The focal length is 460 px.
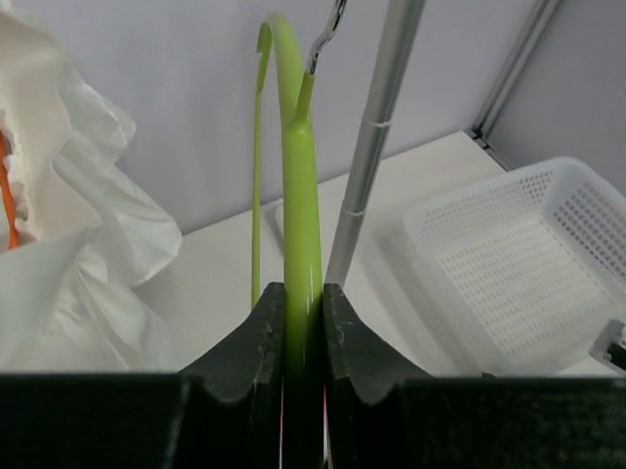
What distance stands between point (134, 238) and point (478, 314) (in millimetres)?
489

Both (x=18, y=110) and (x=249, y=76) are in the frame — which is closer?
(x=18, y=110)

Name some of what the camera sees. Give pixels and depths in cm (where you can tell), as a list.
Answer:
- green hanger (300,190)
- white garment (36,249): 16.9 cm

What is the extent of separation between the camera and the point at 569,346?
645 mm

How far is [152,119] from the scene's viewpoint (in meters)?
0.508

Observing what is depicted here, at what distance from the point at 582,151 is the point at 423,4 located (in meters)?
0.653

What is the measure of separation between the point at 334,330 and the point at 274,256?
58.3 cm

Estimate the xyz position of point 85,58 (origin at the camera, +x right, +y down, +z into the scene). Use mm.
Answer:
(-207, -160, 417)

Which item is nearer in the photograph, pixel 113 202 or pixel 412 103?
pixel 113 202

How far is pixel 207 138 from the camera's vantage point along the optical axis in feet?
1.885

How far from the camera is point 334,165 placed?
0.777 metres

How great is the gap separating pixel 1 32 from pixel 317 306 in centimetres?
23.0

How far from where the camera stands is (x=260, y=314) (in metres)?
0.116

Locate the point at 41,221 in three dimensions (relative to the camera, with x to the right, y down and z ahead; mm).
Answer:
(-131, -6, 221)

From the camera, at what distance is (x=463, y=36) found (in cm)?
69.9

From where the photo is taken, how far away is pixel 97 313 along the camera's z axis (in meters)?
0.224

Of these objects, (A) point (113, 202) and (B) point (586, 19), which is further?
(B) point (586, 19)

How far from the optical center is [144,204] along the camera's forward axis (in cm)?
36.6
